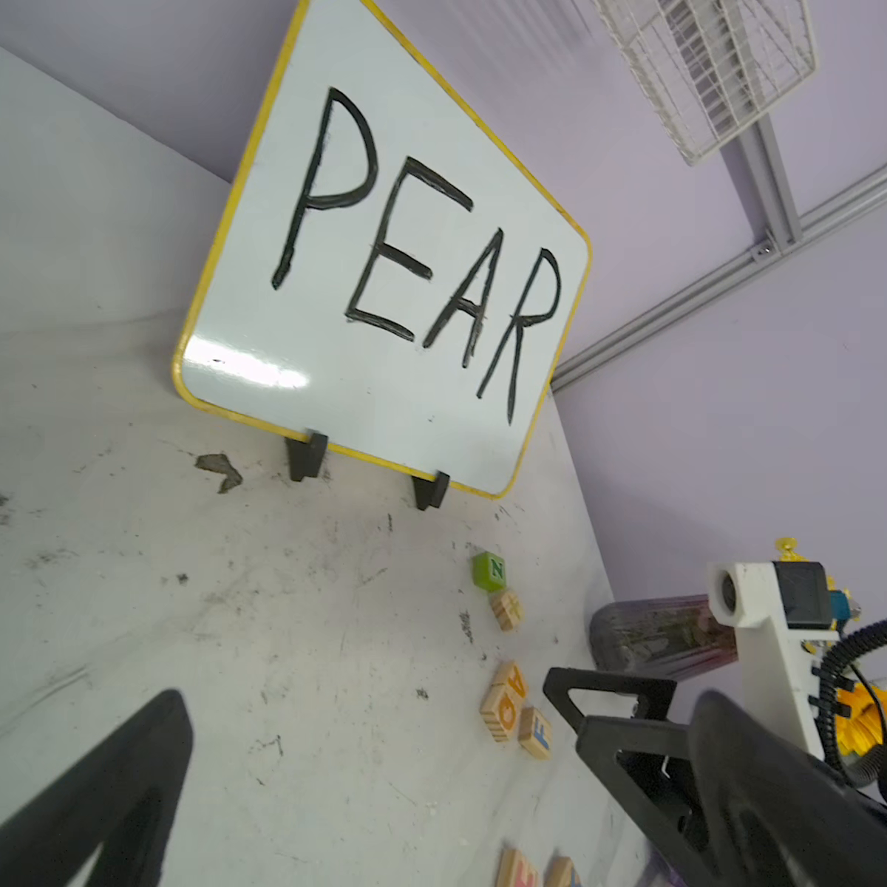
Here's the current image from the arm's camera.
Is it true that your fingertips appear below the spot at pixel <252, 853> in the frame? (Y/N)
N

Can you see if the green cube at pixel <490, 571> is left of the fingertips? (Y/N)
N

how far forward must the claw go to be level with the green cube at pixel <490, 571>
about 12.7 inches

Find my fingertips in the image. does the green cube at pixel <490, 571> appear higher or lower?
higher

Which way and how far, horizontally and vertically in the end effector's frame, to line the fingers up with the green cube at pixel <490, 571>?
right by 1.7 inches and down by 9.7 inches

